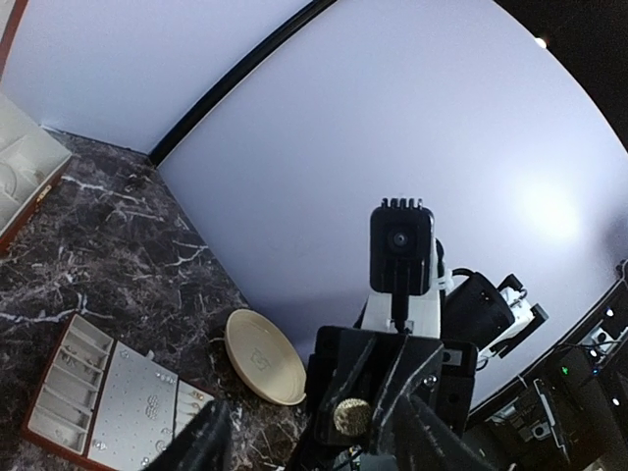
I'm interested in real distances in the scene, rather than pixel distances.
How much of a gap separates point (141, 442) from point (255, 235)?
0.56 meters

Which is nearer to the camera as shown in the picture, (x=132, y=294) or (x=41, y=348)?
(x=41, y=348)

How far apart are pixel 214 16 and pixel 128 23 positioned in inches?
7.68

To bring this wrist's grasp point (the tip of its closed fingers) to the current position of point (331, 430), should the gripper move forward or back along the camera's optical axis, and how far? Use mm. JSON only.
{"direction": "forward", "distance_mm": 18}

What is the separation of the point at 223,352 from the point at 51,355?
11.89 inches

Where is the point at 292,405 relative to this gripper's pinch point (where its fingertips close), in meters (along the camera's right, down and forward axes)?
(-0.026, 0.251, 0.466)

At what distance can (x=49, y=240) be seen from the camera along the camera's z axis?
35.3 centimetres

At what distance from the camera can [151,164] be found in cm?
76.5

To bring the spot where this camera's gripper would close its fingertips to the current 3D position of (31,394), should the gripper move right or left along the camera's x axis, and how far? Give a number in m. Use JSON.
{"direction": "left", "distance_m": 0.255}

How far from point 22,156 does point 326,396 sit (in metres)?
0.52

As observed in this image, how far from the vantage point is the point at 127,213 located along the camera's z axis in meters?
0.55

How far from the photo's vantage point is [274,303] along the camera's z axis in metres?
0.77

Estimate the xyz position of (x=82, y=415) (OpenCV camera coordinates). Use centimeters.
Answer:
(-20.4, 16.4, 23.2)

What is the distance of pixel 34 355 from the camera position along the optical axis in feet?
0.80

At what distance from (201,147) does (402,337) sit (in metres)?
0.79

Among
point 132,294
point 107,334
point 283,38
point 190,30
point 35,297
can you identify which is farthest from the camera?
point 283,38

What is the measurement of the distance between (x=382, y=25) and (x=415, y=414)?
0.86 m

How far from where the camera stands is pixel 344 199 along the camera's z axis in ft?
2.39

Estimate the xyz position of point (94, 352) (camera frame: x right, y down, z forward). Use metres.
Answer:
(-0.223, 0.122, 0.293)

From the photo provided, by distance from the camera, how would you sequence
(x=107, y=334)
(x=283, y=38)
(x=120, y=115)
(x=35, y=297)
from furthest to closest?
(x=283, y=38)
(x=120, y=115)
(x=107, y=334)
(x=35, y=297)

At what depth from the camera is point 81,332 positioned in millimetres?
295

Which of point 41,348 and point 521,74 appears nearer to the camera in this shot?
point 41,348

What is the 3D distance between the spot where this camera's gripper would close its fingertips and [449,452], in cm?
4.4

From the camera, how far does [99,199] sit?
0.50 m

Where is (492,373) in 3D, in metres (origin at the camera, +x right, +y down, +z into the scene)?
(0.417, 0.305, 0.634)

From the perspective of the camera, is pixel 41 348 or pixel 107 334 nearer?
pixel 41 348

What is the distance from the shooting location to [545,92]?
59.6cm
